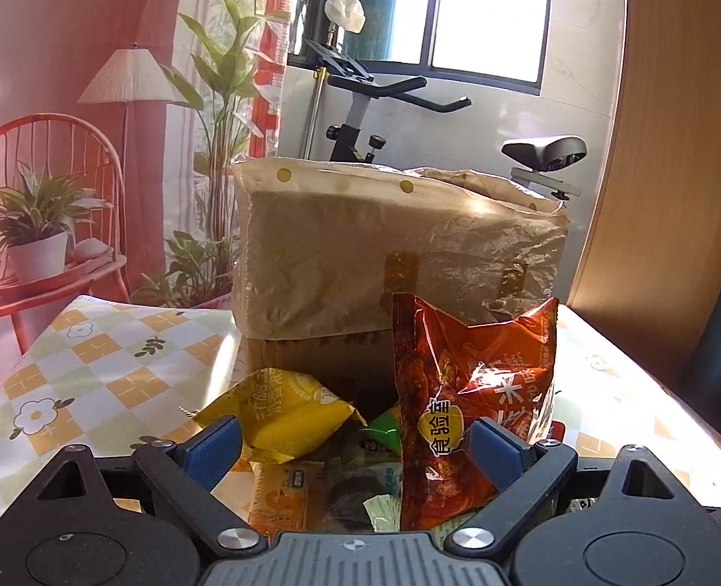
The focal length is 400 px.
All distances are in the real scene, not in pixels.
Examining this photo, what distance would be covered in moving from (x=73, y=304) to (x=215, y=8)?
29.09 inches

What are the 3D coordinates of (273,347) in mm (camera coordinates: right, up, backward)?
(-70, -44, -314)

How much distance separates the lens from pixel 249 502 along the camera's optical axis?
0.267 metres

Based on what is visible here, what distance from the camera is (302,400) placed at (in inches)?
10.10

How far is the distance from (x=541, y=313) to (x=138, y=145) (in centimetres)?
84.4

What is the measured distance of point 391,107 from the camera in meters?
1.412

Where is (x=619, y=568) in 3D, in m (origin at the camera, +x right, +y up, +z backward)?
(0.042, -0.042, -0.042)

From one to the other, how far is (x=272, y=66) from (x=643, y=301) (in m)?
1.051

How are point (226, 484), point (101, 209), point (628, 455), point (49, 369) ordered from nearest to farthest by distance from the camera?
point (628, 455) < point (226, 484) < point (49, 369) < point (101, 209)

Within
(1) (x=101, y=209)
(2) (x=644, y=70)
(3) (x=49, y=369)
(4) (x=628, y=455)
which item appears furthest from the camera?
(1) (x=101, y=209)

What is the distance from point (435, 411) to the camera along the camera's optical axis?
17.8cm

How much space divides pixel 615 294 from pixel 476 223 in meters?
0.527

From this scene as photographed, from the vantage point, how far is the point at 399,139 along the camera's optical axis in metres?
1.441

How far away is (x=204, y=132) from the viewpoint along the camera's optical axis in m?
0.868

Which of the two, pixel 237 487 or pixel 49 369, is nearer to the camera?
pixel 237 487

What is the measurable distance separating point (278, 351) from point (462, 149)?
3.987ft

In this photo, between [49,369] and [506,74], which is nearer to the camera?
[49,369]

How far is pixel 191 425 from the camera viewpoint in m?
0.331

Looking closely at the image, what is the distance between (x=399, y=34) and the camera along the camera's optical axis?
4.776ft

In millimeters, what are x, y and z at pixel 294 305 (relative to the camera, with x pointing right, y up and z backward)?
(-50, -9, -302)

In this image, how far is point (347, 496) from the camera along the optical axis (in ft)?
0.882

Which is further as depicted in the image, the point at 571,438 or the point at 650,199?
the point at 650,199

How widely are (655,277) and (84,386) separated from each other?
87.8 centimetres
